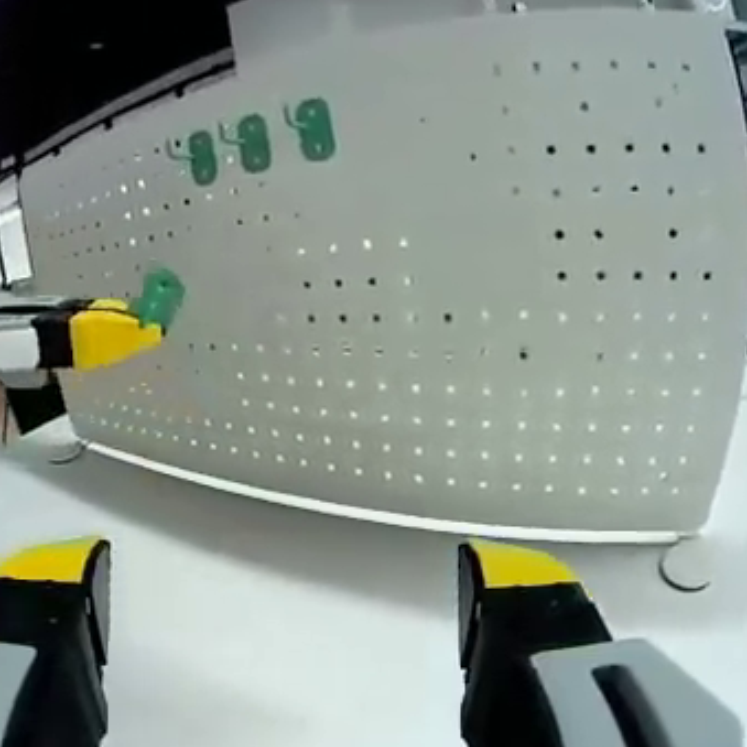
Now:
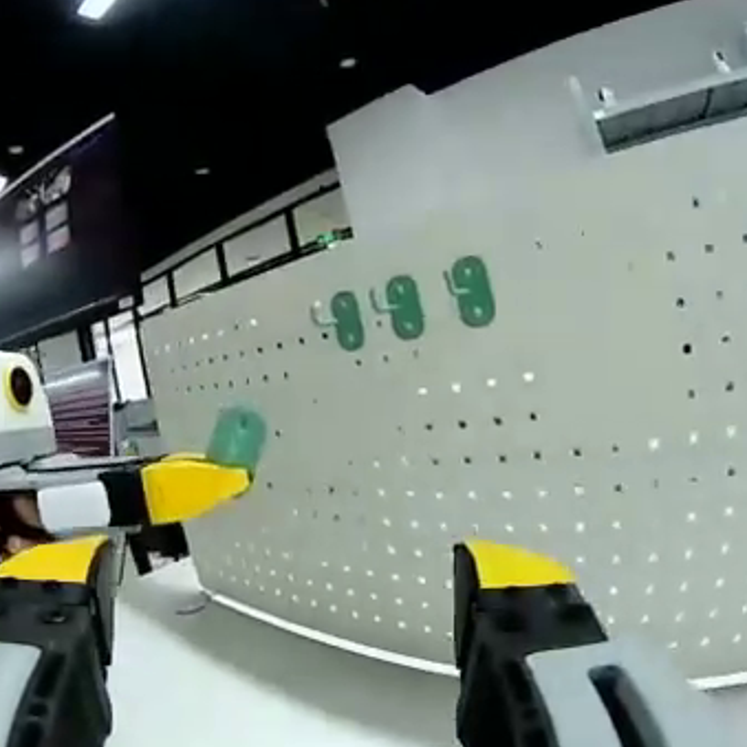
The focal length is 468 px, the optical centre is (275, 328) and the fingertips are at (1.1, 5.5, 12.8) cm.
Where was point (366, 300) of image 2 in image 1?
[218, 136]
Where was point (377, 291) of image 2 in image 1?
[228, 127]
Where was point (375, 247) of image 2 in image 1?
[231, 92]
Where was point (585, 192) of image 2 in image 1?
[438, 53]
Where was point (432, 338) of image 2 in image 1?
[277, 171]
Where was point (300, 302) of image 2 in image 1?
[160, 140]
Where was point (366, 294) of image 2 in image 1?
[218, 129]
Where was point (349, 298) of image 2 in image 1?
[204, 137]
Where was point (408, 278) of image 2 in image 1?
[258, 117]
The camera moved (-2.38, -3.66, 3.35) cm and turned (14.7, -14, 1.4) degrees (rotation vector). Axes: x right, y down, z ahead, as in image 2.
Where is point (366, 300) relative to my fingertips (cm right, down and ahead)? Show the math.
In image 1: (218, 136)
Lens distortion: too large to triangulate
Depth by eye: about 33.6 cm
Right of the camera = (x - centre x) * depth / focal length = (366 - 275) * 33.6 / 468 = 6.5 cm
Down from the camera = (y - centre y) * depth / focal length = (300 - 328) * 33.6 / 468 = -2.0 cm
From the fingertips = (right, down, depth) - fingertips = (6.5, -2.0, 33.6) - (1.1, 5.5, 12.8) = (5.4, -7.5, 20.8) cm
Is that point where the fingertips would close? no
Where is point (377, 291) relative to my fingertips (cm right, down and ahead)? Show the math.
In image 1: (228, 127)
Lens distortion: too large to triangulate
Depth by eye: about 32.9 cm
Right of the camera = (x - centre x) * depth / focal length = (377 - 275) * 32.9 / 468 = 7.2 cm
Down from the camera = (y - centre y) * depth / focal length = (291 - 328) * 32.9 / 468 = -2.6 cm
From the fingertips = (right, down, depth) - fingertips = (7.2, -2.6, 32.9) - (1.1, 5.5, 12.8) = (6.1, -8.1, 20.1) cm
Is that point where the fingertips would close? no
